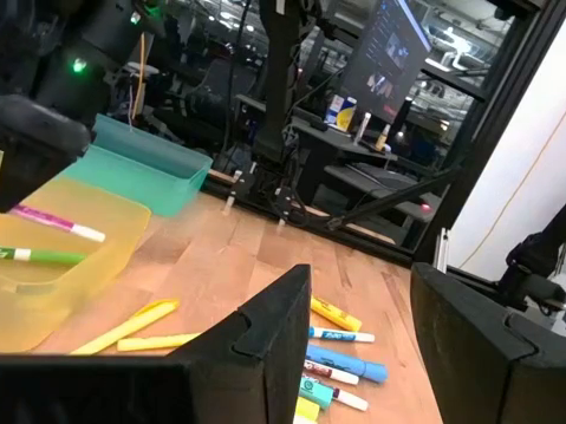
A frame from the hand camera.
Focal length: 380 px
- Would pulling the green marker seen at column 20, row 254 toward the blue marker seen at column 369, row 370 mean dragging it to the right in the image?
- yes
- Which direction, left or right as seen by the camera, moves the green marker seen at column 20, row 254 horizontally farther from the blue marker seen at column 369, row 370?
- left
